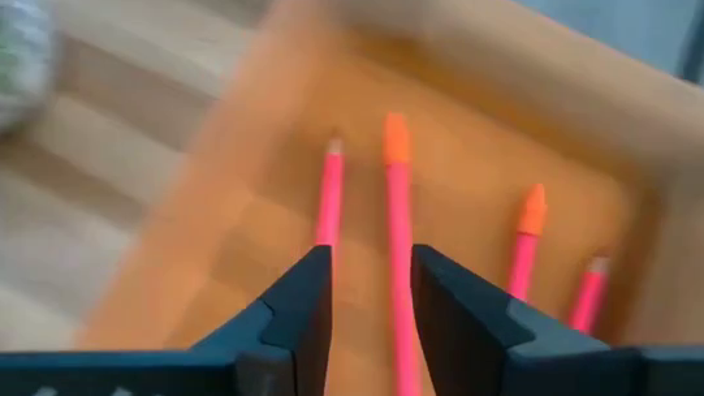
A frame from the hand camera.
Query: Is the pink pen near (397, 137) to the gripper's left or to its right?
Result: right
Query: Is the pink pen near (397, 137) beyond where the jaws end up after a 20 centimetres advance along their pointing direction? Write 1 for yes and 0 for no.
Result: 0
